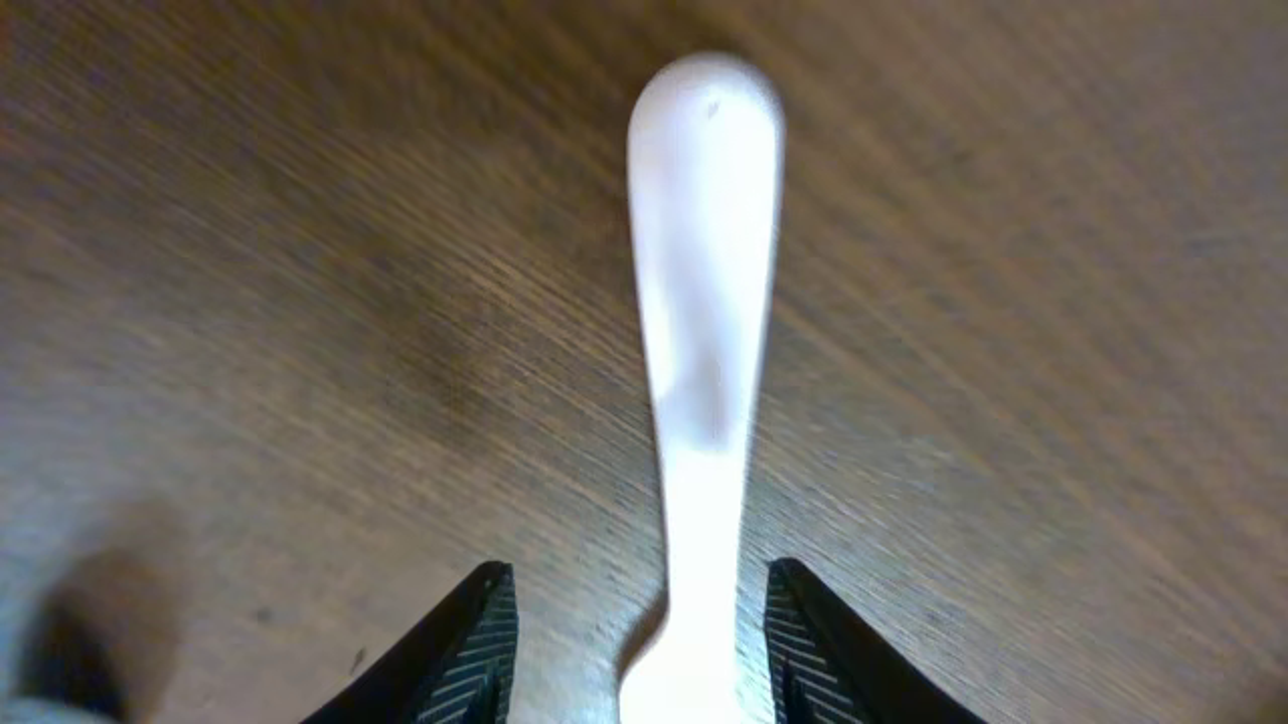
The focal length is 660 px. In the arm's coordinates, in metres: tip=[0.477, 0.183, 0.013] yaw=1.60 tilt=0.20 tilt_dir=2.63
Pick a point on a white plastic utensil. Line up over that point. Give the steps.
White plastic utensil: pixel (705, 302)
Spot straight below the gripper: (627, 514)
Error right in the image: about 0.011 m
Error up in the image: about 0.039 m
Image right, in the arm's axes = (cos(yaw), sin(yaw)) = (cos(1.60), sin(1.60)) = (-0.029, 1.000)
Image up, in the arm's axes = (-sin(yaw), cos(yaw)) = (-1.000, -0.029)
Move = error right * image right + error up * image up = 0.011 * (-0.029, 1.000) + 0.039 * (-1.000, -0.029) = (-0.039, 0.010) m
Goal = tip + move = (0.477, 0.183) + (-0.039, 0.010) = (0.438, 0.193) m
Length of the move = sqrt((-0.039)^2 + 0.010^2) = 0.040 m
Lined up to begin with (within 0.02 m)? 0.040 >= 0.02, so no
